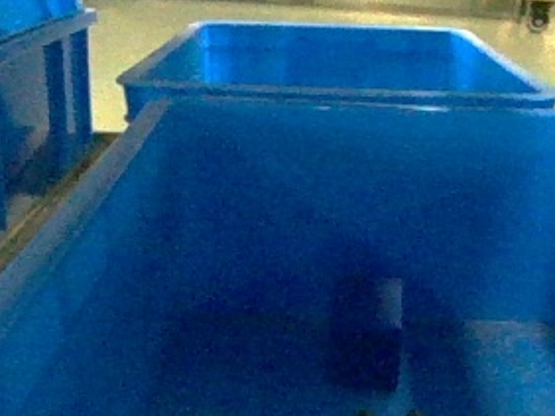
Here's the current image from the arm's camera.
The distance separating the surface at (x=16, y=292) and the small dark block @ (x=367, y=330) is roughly 27 centimetres.
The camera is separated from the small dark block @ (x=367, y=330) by 48 centimetres.
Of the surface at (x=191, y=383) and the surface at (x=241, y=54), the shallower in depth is the surface at (x=191, y=383).
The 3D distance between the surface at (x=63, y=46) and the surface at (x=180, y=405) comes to 51 centimetres.
